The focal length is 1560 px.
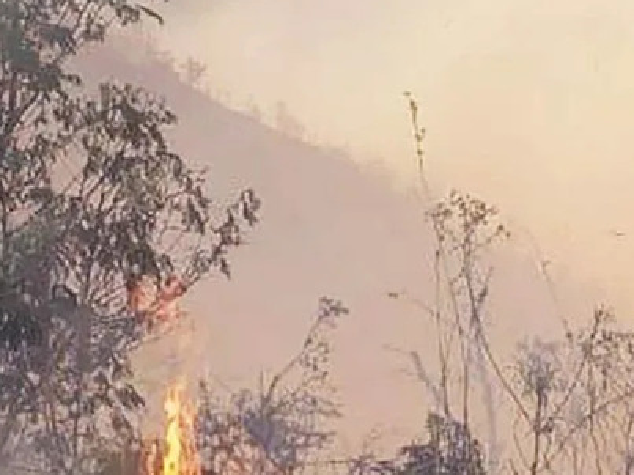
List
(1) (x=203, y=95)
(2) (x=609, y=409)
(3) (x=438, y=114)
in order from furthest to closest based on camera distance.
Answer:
(3) (x=438, y=114), (1) (x=203, y=95), (2) (x=609, y=409)

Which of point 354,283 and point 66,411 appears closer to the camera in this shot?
point 66,411

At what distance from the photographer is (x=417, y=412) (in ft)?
65.7

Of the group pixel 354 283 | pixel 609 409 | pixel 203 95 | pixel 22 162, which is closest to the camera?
pixel 609 409

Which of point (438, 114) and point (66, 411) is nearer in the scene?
point (66, 411)

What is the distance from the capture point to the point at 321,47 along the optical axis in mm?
52956

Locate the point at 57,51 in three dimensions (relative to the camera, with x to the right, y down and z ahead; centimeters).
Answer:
(-132, -95, 794)

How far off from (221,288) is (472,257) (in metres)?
16.1

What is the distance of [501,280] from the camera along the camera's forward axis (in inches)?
1155

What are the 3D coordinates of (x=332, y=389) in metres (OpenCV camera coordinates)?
(0.08, 0.77, 7.91)

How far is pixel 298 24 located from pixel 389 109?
697 cm

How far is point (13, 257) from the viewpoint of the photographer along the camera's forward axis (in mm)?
7504

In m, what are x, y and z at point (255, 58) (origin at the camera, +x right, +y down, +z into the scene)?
(-1.98, -5.69, 50.28)

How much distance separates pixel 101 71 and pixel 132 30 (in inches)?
36.3

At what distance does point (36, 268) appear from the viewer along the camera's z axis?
752cm

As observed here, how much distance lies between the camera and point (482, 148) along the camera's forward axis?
45186 millimetres

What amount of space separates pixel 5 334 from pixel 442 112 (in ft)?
138

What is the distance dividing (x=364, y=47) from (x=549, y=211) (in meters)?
14.3

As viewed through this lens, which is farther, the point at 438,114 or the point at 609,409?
the point at 438,114

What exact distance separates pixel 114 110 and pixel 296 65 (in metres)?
44.2

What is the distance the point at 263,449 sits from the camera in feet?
19.9

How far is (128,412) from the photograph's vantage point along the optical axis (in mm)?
7853

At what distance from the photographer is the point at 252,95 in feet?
143
